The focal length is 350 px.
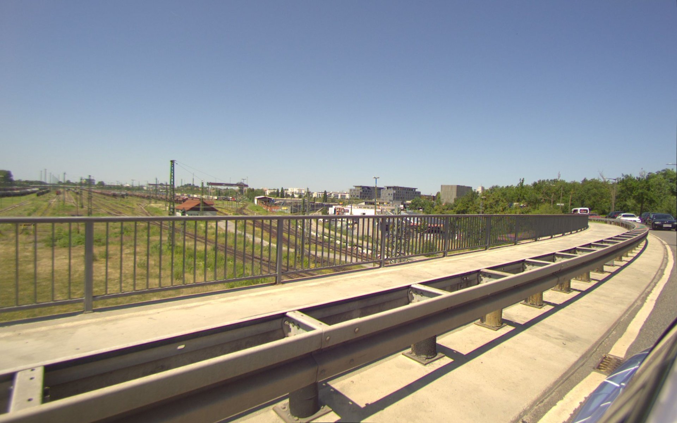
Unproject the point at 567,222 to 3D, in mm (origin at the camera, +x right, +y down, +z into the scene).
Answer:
(11091, 684, 16655)

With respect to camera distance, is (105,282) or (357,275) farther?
(357,275)

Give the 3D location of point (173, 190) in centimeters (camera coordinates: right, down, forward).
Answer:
(-2521, -250, 5493)

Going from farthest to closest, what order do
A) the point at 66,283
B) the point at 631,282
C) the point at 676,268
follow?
the point at 66,283
the point at 676,268
the point at 631,282

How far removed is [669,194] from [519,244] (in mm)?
77034

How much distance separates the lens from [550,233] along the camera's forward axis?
14.5m

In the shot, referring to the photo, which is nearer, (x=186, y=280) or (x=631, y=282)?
(x=631, y=282)

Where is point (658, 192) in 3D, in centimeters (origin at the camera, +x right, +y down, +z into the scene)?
(5457, -247, 5879)

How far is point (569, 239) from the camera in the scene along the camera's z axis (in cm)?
1421

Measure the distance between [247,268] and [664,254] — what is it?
39.1m

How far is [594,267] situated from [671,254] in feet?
27.8

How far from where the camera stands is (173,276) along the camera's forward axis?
125 ft

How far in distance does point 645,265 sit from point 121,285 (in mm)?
39763

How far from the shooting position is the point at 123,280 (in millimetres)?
37247

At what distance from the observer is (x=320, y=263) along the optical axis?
164 ft

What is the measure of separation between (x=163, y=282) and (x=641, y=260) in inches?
1515

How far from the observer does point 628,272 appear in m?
7.58

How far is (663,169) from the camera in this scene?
78.6 m

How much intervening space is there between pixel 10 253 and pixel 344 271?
47224mm

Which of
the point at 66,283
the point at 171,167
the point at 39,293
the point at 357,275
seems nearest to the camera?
the point at 39,293

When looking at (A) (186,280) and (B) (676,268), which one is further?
(A) (186,280)

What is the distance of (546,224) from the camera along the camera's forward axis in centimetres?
1397

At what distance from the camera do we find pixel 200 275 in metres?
40.2
